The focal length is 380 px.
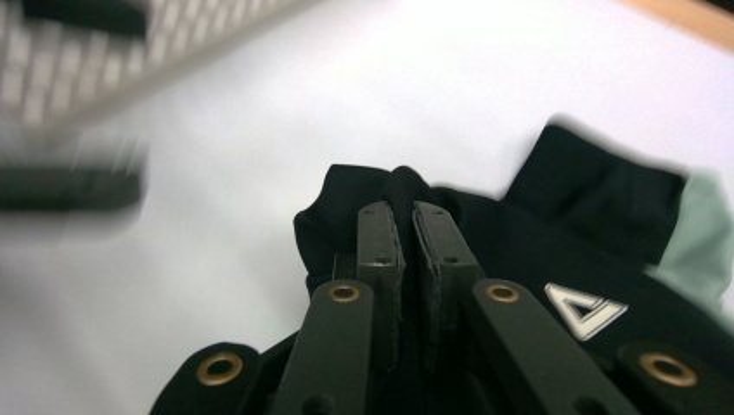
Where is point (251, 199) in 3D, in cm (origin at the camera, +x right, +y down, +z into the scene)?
(-6.2, -0.4, 20.4)

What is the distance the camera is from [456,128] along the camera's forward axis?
23.6cm

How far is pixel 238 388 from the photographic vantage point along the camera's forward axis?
5.2 cm

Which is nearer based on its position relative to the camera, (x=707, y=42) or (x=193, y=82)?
(x=193, y=82)

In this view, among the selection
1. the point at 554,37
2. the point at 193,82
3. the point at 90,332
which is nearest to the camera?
the point at 90,332

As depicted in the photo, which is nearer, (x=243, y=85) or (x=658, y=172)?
(x=658, y=172)

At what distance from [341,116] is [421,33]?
10.2 centimetres

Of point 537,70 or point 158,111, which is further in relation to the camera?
point 537,70

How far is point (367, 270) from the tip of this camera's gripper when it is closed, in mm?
36

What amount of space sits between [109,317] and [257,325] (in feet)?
0.22

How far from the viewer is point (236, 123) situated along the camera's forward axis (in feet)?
0.75

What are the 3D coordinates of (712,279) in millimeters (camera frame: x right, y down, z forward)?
(165, 35, 179)

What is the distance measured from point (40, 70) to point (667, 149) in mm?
363

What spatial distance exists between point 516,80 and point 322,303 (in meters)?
0.25

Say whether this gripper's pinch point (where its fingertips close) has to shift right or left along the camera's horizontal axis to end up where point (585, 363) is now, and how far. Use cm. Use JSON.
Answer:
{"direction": "right", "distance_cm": 2.2}

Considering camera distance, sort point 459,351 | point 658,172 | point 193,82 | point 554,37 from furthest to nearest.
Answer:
1. point 554,37
2. point 193,82
3. point 658,172
4. point 459,351

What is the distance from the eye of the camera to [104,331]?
0.550 ft

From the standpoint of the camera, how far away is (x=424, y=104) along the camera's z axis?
0.24 meters

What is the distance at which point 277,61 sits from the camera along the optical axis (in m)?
0.26

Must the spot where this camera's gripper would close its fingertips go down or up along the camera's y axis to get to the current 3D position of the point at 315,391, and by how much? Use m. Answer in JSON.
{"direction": "down", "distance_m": 0.017}

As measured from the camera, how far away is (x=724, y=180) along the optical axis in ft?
0.74

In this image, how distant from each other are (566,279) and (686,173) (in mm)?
107

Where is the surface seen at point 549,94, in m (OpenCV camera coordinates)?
(0.125, -0.077, 0.255)

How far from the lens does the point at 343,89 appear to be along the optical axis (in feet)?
0.81

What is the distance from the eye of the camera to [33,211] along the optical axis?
8.9cm

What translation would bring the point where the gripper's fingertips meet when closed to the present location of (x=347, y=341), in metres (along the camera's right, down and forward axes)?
(-0.012, 0.014, -0.055)

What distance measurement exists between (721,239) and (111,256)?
0.990 feet
